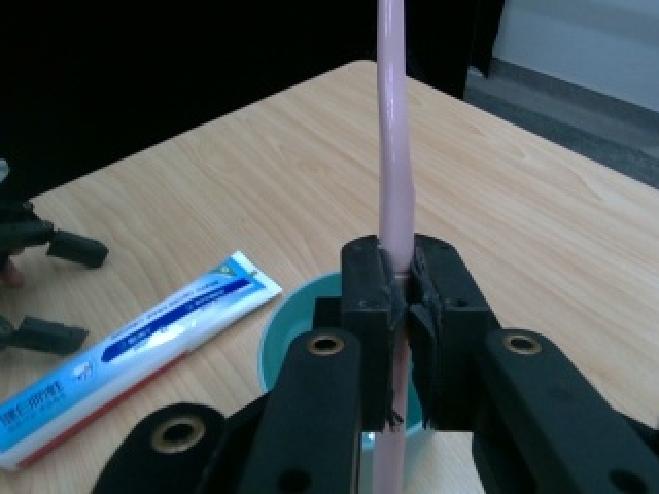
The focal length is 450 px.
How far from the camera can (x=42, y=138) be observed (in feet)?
2.116

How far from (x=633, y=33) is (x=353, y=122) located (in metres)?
1.287

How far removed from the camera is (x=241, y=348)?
1.032ft

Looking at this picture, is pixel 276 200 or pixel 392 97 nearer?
pixel 392 97

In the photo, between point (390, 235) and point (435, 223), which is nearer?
point (390, 235)

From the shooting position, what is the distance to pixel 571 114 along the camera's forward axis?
1506 millimetres

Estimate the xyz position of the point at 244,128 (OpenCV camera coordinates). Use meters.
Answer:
(-0.097, -0.135, 0.518)

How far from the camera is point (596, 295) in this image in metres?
0.309

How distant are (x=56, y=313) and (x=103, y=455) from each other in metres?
0.134

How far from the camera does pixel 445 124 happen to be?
0.479 m

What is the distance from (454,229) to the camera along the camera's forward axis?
36.9cm

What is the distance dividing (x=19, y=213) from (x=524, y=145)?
1.469ft

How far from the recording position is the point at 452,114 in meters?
0.492

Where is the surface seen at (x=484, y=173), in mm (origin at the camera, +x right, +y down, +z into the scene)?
(148, -69, 416)

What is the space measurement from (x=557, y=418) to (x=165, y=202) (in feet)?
1.414

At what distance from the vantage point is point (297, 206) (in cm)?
41.2

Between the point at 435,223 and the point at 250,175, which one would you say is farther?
the point at 250,175

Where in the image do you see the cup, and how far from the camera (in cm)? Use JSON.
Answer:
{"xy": [283, 330], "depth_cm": 21.3}
